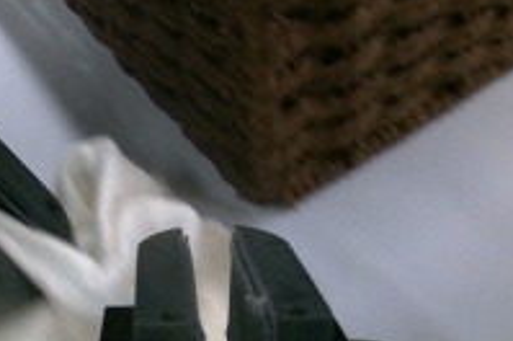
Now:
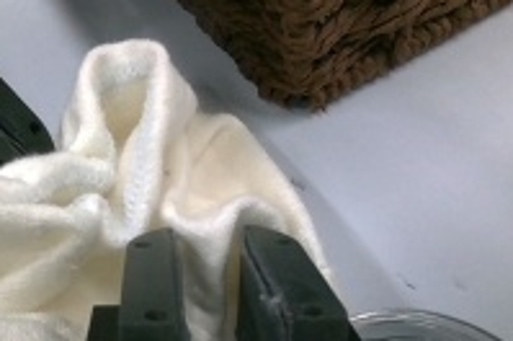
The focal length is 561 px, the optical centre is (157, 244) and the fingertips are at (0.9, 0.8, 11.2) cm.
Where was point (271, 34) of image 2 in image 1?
[243, 151]
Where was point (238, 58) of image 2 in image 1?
[219, 167]
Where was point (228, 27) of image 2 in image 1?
[208, 141]
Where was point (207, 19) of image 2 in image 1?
[191, 132]
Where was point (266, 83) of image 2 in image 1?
[242, 188]
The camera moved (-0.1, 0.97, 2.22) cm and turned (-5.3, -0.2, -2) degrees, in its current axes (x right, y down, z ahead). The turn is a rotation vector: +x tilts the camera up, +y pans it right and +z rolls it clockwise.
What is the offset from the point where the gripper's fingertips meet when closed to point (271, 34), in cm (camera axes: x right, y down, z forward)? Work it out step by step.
In image 1: (243, 151)
Lens distortion: small
Without the rotation = (243, 151) rotated by (5.3, 0.2, 2) degrees = (251, 100)
Disparity in y = 100 - 34 = 66 px
Pixels from centre = 100 - 244 = -144 px
Depth = (focal length * move down - pixels from centre * move ahead) / disparity = (561 * 0.97 - (-144) * 2.22) / 66 = (544.17 - (-319.68)) / 66 = 863.85 / 66 = 13.1 cm
Right of the camera = (x - centre x) * depth / focal length = (271 - 157) * 13.1 / 561 = 2.7 cm
Down from the camera = (y - centre y) * depth / focal length = (34 - 244) * 13.1 / 561 = -4.9 cm
Offset = (right, down, depth) - fingertips = (2.7, -4.9, 13.1) - (0.9, 0.8, 11.2) = (1.8, -5.7, 1.9) cm
If I closed now, would that point be between the fingertips? no
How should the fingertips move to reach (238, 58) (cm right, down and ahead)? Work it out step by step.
In image 1: (219, 167)
Lens distortion: small
Without the rotation = (219, 167) rotated by (5.3, 0.2, 2) degrees = (226, 116)
Disparity in y = 116 - 58 = 58 px
Pixels from centre = 116 - 244 = -128 px
Depth = (focal length * move down - pixels from centre * move ahead) / disparity = (561 * 0.97 - (-128) * 2.22) / 58 = (544.17 - (-284.16)) / 58 = 828.33 / 58 = 14.3 cm
Right of the camera = (x - centre x) * depth / focal length = (238 - 157) * 14.3 / 561 = 2.1 cm
Down from the camera = (y - centre y) * depth / focal length = (58 - 244) * 14.3 / 561 = -4.7 cm
Offset = (right, down, depth) - fingertips = (2.1, -4.7, 14.3) - (0.9, 0.8, 11.2) = (1.2, -5.5, 3.1) cm
If I closed now, would that point be between the fingertips? no
